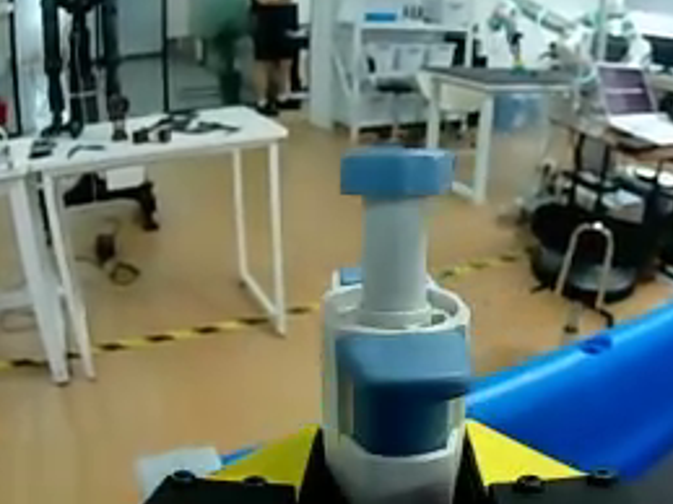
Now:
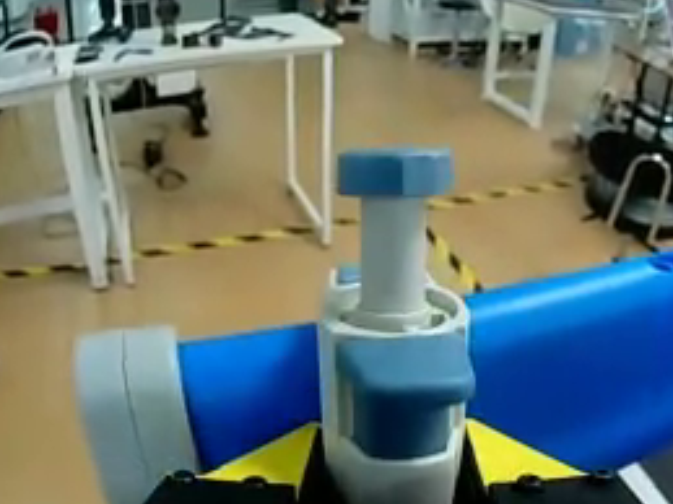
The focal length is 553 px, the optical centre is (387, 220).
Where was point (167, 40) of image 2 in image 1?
[118, 136]
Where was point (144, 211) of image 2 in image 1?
[99, 306]
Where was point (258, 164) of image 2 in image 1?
[209, 258]
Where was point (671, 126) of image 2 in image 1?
[612, 190]
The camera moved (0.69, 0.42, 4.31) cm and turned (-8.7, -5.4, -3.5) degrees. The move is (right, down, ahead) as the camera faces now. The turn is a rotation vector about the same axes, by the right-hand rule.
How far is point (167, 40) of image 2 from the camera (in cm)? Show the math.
Same point in image 1: (118, 136)
Lens distortion: too large to triangulate
Estimated depth ≈ 150.0 cm
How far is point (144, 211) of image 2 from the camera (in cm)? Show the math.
Same point in image 1: (99, 306)
Lens distortion: too large to triangulate
Estimated depth ≈ 209.5 cm
